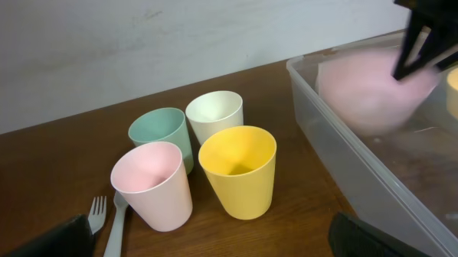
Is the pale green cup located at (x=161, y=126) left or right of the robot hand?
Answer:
Left, I think.
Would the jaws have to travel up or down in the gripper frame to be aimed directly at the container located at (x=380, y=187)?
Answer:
For pointing at the container located at (x=380, y=187), the required vertical shift in the gripper's frame is down.
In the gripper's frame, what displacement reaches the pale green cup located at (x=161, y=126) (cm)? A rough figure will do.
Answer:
Move the gripper 8 cm left, 7 cm down and 27 cm forward.
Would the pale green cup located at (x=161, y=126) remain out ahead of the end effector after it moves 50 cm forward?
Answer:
No.
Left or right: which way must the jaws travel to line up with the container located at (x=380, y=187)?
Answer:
Right, judging by the image.
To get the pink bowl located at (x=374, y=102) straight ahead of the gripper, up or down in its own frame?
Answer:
In the end effector's frame, pointing straight at the pink bowl located at (x=374, y=102) requires the gripper to move down.
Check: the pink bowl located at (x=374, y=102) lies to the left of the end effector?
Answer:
No.
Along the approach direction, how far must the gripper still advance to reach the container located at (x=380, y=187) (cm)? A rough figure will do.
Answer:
The container located at (x=380, y=187) is 10 cm ahead.
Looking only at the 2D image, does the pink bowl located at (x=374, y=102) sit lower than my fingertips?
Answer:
No.
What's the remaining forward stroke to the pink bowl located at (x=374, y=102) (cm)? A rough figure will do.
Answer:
Something like 26 cm.
